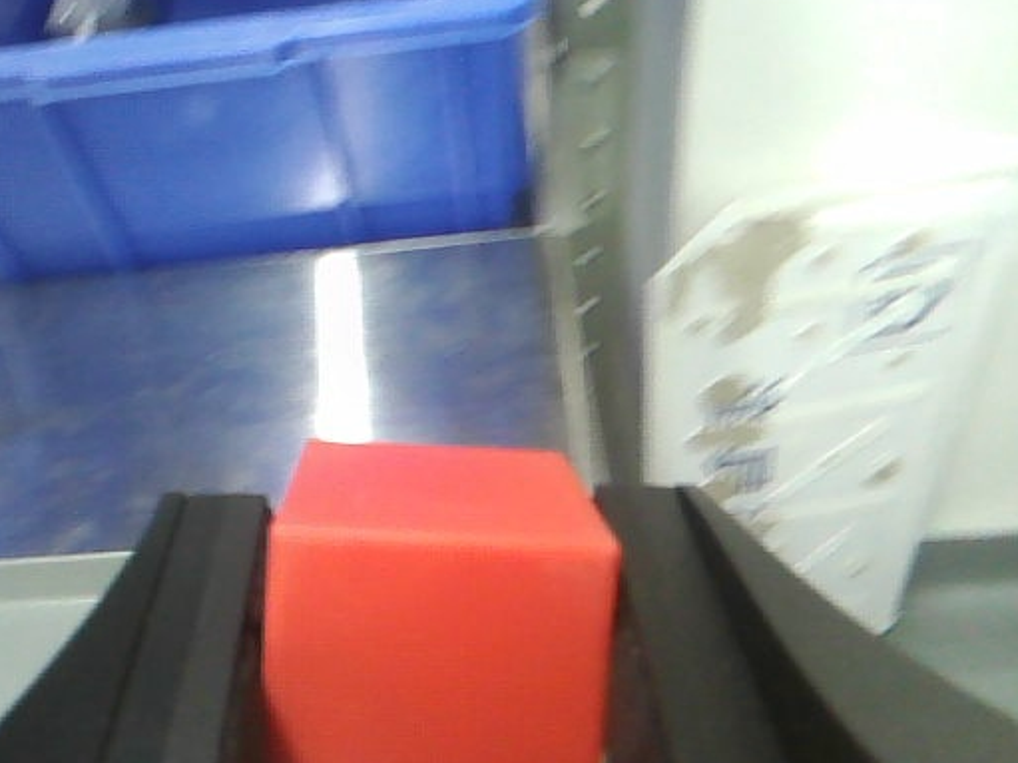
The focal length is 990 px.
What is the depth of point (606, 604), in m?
0.098
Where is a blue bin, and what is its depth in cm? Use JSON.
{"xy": [319, 92], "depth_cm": 47.9}
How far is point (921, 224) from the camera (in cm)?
83.1
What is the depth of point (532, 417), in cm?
43.4
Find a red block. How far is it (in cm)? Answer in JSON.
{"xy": [439, 600], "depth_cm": 9.2}
